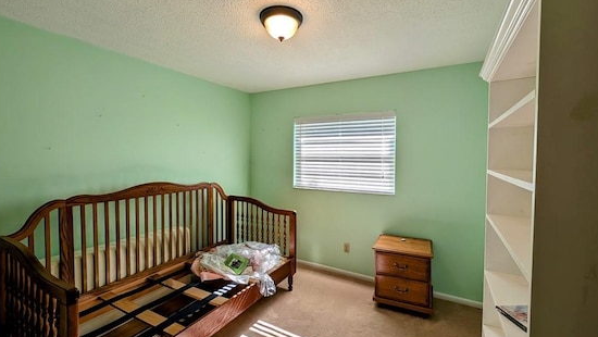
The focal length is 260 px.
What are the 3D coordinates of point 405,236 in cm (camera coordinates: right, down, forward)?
(114, 73, 281)

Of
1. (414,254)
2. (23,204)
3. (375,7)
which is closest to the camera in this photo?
(375,7)

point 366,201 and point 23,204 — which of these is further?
point 366,201

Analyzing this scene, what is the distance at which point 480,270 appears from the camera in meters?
2.49

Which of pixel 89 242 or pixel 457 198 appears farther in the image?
pixel 457 198

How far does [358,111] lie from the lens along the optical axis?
3.00m

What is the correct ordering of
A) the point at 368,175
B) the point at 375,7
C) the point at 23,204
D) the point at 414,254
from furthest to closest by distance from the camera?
the point at 368,175
the point at 414,254
the point at 23,204
the point at 375,7

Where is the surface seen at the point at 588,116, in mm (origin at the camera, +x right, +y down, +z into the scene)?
(700, -125, 624)

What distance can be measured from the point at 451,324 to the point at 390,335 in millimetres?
581

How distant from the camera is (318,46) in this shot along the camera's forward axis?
210 cm

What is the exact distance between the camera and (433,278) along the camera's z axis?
2686mm

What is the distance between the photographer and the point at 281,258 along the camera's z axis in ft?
9.01

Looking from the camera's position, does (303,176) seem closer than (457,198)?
No

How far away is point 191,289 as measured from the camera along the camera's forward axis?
216 centimetres

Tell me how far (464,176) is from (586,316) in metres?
2.09

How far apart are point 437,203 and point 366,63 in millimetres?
1566

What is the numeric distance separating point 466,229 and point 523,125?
139 cm

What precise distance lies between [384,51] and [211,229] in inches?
99.6

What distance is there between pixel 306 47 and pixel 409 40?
0.80m

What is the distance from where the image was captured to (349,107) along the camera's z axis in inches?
120

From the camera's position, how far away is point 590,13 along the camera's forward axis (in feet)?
2.05

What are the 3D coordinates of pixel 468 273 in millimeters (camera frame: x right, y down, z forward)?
(1637, 1013, 2539)

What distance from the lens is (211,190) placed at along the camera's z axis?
2990mm
